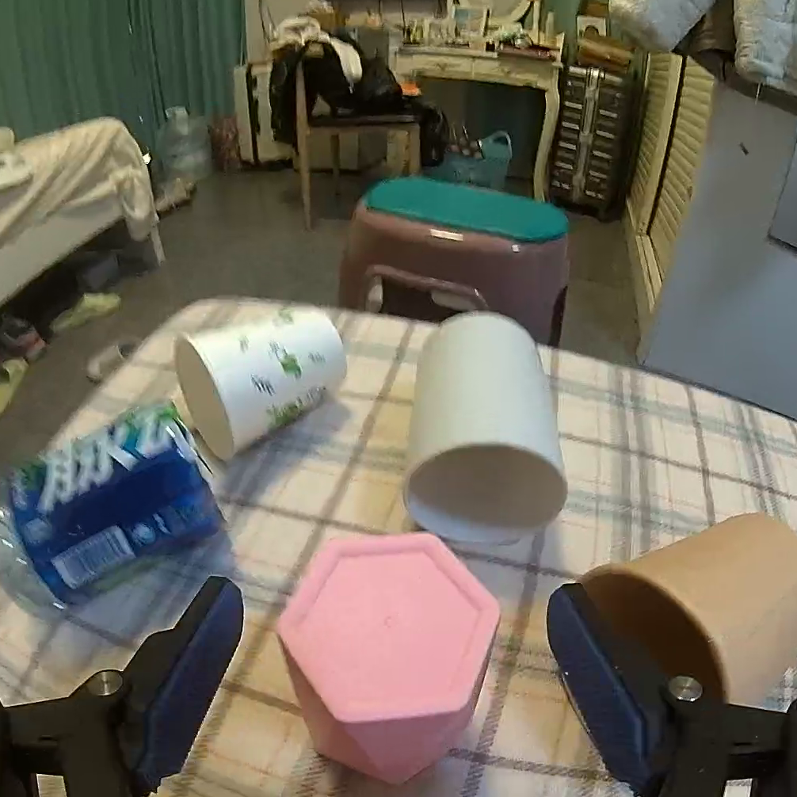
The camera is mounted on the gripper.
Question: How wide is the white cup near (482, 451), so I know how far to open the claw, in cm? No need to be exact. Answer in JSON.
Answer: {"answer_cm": 6}

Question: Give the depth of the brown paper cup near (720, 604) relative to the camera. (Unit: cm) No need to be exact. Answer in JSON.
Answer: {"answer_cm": 12}

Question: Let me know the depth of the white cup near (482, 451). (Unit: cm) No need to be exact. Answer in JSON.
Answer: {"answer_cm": 19}

